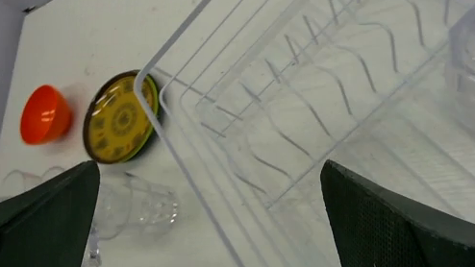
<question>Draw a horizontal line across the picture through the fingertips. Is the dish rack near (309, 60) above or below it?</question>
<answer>In the picture, the dish rack near (309, 60) is above the fingertips.</answer>
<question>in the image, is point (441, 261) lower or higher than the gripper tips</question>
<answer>In the image, point (441, 261) appears lower than the gripper tips.</answer>
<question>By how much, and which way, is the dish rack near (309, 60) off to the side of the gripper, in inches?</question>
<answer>Should be 4.6 inches to the right.</answer>
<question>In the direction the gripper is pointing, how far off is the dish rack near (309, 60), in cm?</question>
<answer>About 25.0 centimeters along the axis.</answer>
